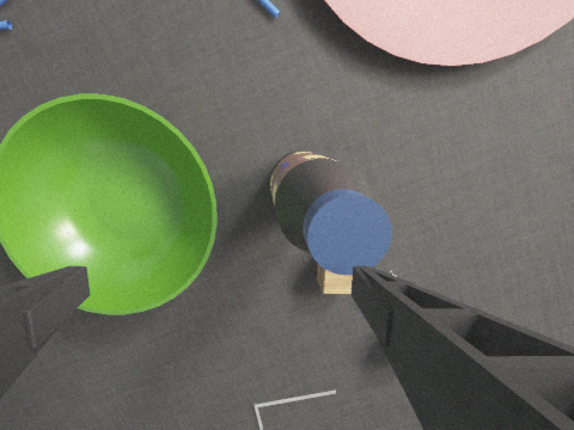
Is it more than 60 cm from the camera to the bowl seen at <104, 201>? Nope
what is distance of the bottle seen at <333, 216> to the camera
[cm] Around 11.5 cm
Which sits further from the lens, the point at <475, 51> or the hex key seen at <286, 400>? The hex key seen at <286, 400>
